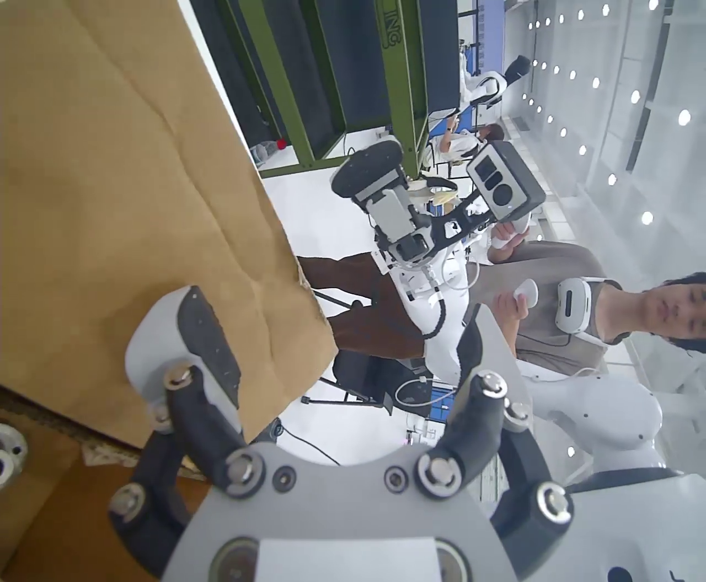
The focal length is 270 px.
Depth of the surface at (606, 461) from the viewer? 0.35 metres
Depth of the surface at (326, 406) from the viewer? 1.94 metres
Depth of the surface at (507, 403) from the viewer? 0.08 metres
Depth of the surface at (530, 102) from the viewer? 5.73 metres
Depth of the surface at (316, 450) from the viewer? 1.79 metres
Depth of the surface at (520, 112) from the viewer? 5.92 metres
